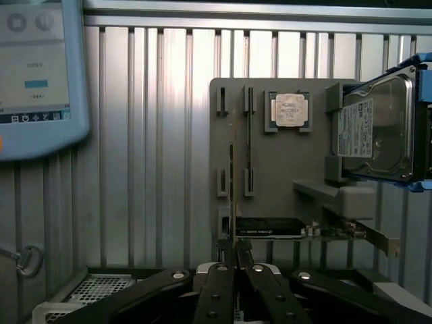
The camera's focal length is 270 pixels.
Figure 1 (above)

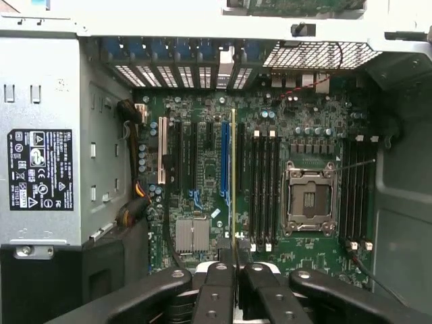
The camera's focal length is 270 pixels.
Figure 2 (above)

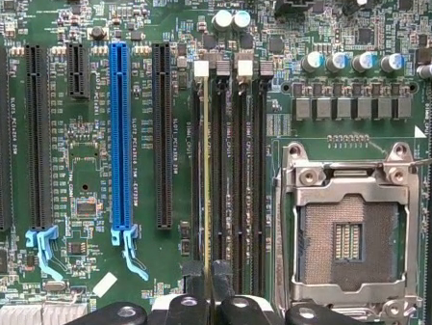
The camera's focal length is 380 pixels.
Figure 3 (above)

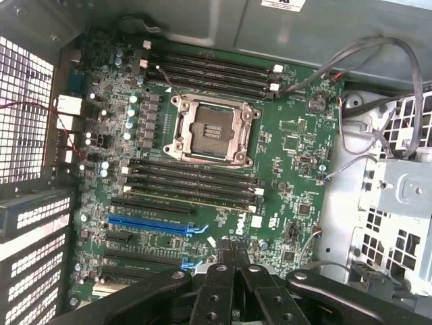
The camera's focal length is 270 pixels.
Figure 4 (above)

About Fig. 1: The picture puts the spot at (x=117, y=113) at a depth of 0.37 m.
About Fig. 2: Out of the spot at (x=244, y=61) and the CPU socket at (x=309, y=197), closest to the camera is the spot at (x=244, y=61).
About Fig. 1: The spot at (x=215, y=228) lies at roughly 0.37 m from the camera.
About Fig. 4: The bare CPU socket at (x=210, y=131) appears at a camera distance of 0.31 m.
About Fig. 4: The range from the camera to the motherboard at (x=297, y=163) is 0.31 m.
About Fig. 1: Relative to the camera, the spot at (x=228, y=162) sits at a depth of 0.37 m.
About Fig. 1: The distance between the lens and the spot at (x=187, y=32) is 0.37 m.
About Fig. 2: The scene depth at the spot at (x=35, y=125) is 0.21 m.
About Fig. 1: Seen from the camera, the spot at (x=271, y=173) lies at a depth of 0.37 m.
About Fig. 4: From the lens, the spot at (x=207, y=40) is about 0.29 m away.
